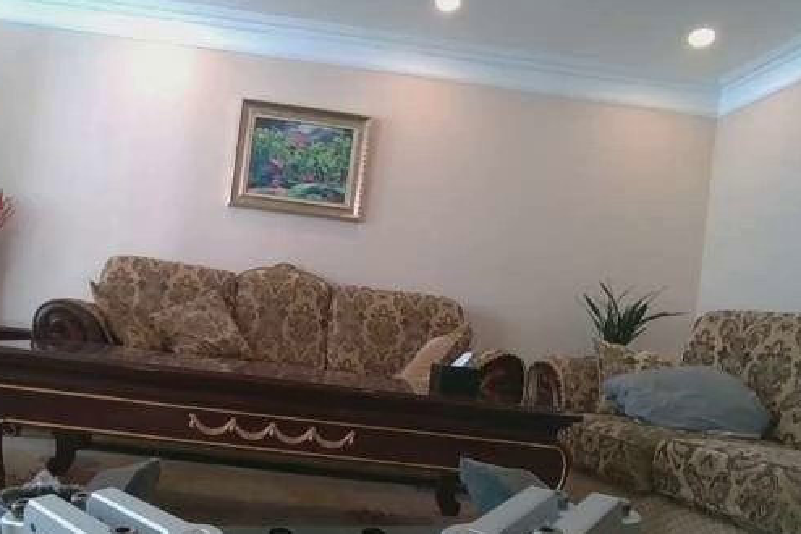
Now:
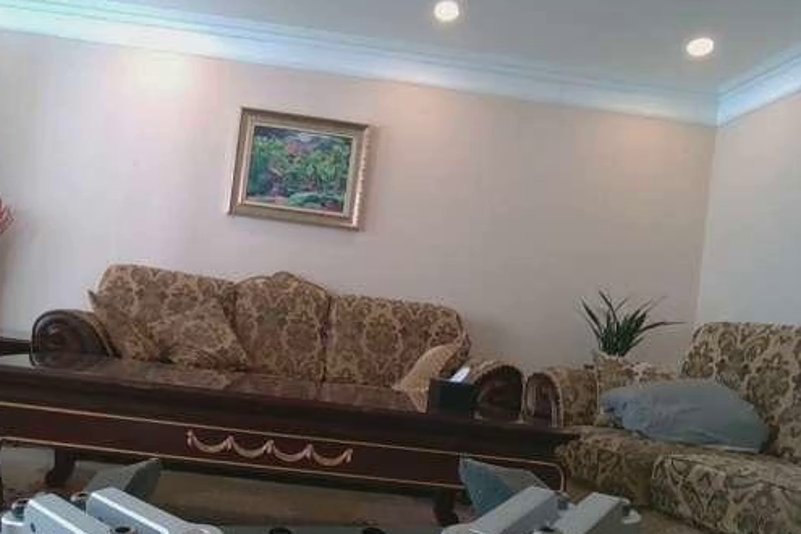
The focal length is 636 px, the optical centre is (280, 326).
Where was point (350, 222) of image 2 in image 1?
[351, 213]
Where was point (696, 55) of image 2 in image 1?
[697, 46]
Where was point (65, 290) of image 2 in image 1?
[66, 280]
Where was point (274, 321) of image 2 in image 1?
[275, 312]
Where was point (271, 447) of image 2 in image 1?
[273, 429]
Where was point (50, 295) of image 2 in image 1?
[52, 285]
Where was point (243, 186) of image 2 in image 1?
[244, 178]
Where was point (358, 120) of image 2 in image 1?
[359, 112]
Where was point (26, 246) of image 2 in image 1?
[27, 238]
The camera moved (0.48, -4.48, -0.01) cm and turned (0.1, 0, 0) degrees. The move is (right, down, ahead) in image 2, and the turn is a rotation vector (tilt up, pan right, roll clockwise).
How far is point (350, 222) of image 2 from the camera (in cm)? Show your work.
Match in image 1: (351, 213)
Lens distortion: small
Corrected for the turn = (351, 213) rotated by (-0.1, 0, 0) degrees = (351, 214)
Parallax in y = 214 - 222 = -8 px, too small to triangulate
Estimated depth ≈ 383.1 cm
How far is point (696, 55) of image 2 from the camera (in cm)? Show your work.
Match in image 1: (697, 46)
Lens distortion: small
Corrected for the turn = (697, 46) rotated by (-0.1, 0, 0) degrees = (697, 47)
Parallax in y = 47 - 55 = -8 px, too small to triangulate
Estimated depth ≈ 355.8 cm
